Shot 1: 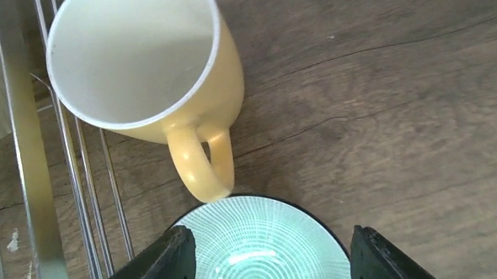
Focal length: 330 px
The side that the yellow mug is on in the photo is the left.
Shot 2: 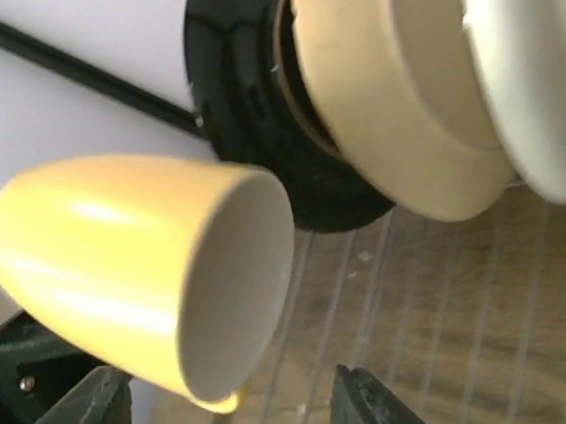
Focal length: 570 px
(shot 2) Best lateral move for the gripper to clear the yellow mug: right.
